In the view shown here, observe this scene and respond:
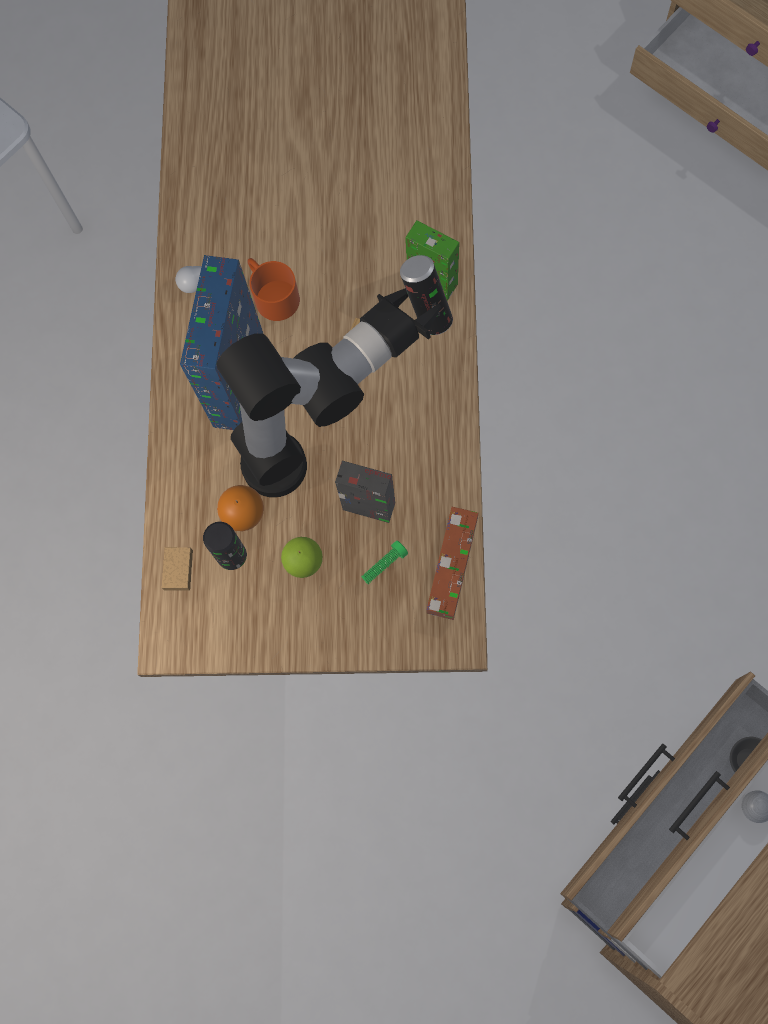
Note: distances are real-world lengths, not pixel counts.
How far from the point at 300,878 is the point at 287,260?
54.34 inches

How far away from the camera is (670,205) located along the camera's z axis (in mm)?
3122

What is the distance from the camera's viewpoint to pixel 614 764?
2.75 metres

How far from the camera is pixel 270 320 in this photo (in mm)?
2199

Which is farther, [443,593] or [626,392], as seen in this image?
[626,392]

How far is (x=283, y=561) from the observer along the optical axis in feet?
6.65

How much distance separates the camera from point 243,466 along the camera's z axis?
208.9 cm

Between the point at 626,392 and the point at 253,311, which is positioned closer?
the point at 253,311

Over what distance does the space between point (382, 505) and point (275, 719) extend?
3.257 feet

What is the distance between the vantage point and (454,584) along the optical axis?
2016mm

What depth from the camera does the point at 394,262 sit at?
222.0cm

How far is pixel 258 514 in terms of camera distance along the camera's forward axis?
2.05 metres

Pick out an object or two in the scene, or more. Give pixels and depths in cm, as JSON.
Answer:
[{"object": "bolt", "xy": [385, 561], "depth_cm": 204.6}, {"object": "bulb", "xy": [188, 278], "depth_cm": 217.7}]

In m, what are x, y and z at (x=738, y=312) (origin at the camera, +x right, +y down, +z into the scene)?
(0.895, -0.504, 3.034)

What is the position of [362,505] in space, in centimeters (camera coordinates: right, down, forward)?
(-3.6, -1.1, 202.5)

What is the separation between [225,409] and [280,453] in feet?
0.47

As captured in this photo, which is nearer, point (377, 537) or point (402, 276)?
point (402, 276)

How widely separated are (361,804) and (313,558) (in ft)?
3.09
